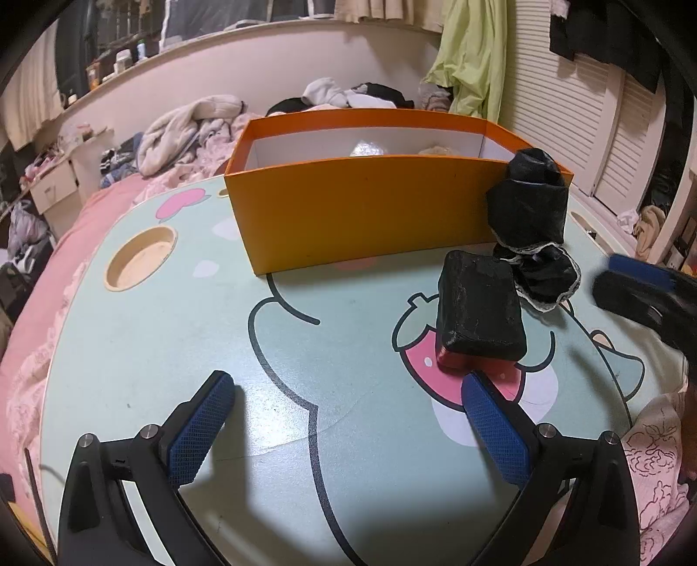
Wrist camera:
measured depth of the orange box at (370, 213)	15 cm
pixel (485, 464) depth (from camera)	9 cm
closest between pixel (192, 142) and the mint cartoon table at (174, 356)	the mint cartoon table at (174, 356)
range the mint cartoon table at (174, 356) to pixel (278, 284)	8 cm
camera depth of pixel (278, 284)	16 cm
